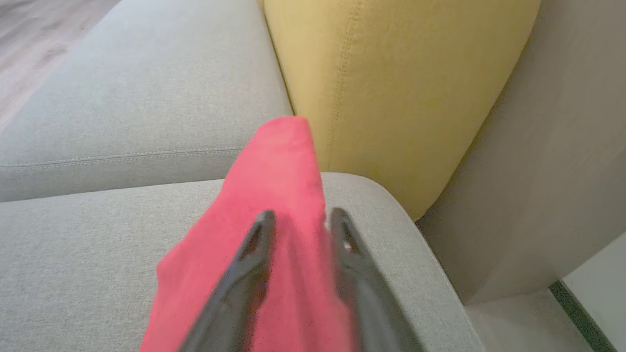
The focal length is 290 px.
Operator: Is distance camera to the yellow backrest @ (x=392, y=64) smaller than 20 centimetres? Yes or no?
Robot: No.
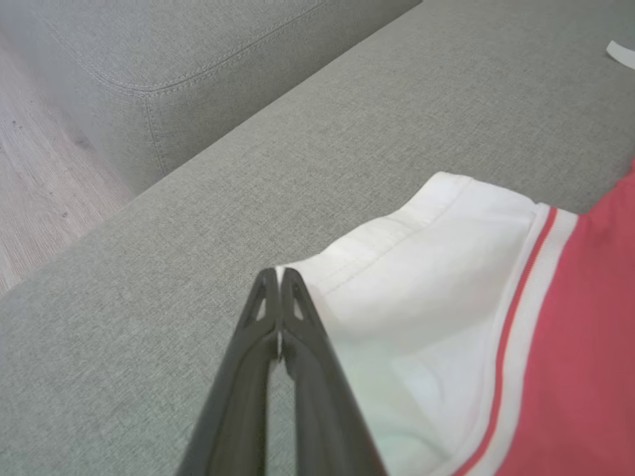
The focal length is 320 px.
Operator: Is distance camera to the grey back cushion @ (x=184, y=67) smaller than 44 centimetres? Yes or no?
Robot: Yes.
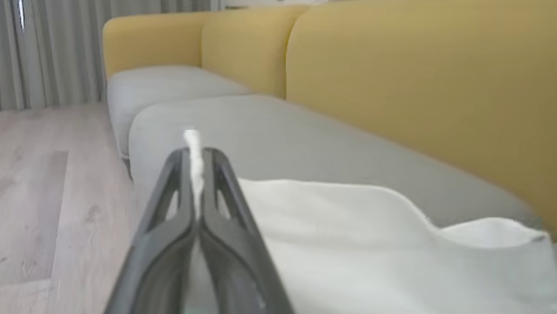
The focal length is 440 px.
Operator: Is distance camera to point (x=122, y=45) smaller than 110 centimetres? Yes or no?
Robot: No.
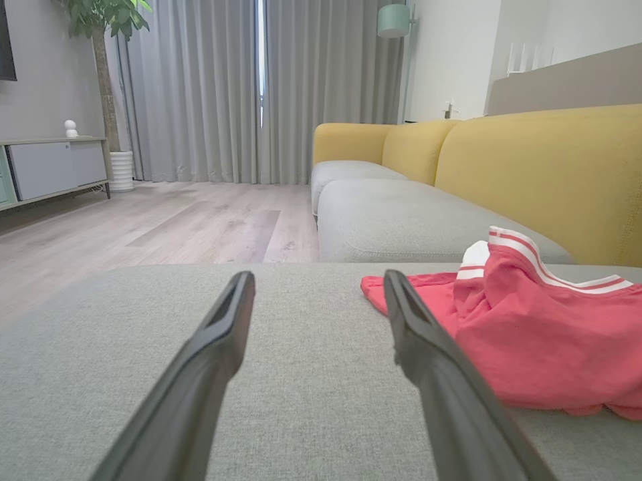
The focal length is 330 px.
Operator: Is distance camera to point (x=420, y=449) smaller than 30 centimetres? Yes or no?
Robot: Yes.
